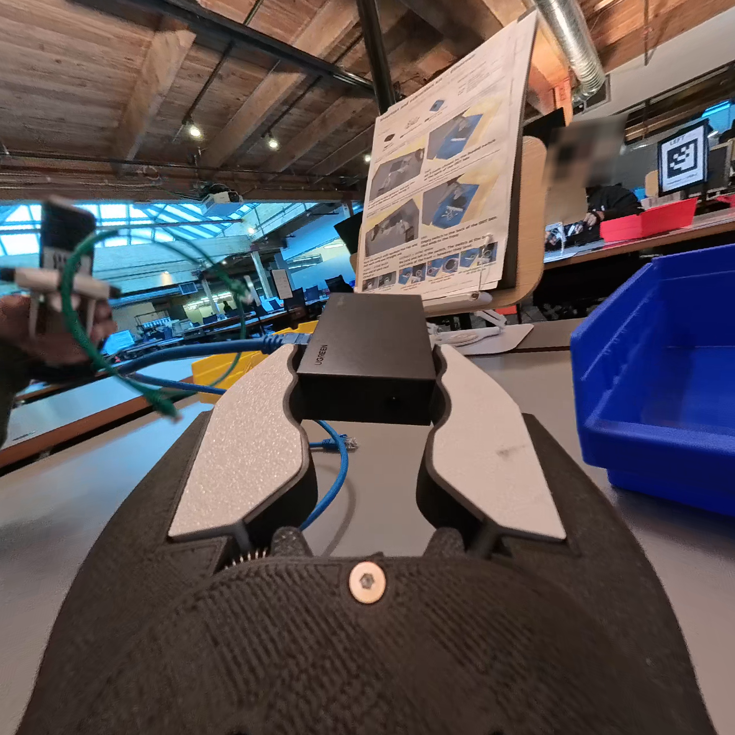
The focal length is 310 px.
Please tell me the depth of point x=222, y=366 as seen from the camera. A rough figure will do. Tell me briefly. 0.6 m or so.
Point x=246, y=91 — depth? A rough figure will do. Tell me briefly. 3.9 m from the camera.
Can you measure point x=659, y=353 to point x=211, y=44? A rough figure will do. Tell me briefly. approx 4.6 m
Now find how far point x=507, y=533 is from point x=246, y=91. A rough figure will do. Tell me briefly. It comes to 5.4 m.
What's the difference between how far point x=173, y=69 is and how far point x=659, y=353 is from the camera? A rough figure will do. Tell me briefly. That's about 2.6 m.
